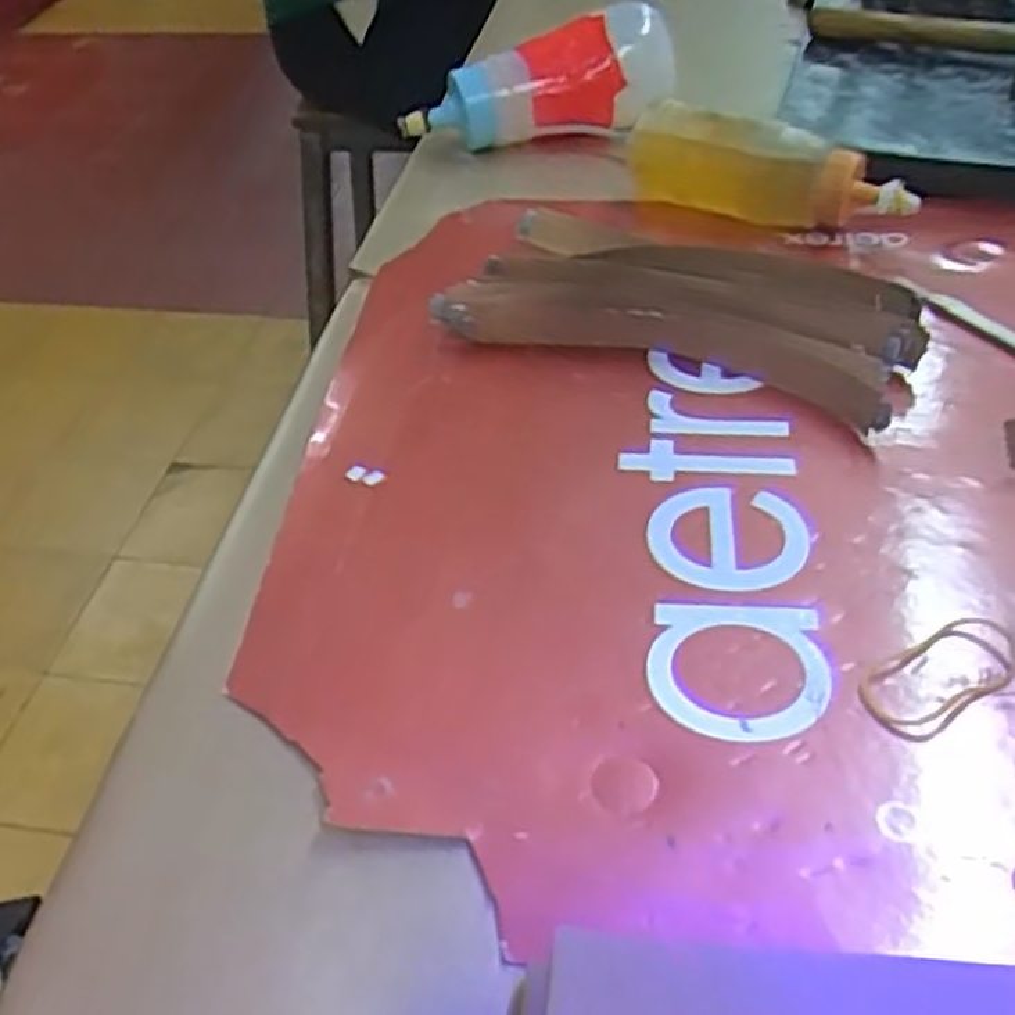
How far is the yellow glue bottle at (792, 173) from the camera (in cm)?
54.3
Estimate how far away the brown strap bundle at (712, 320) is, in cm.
46.0
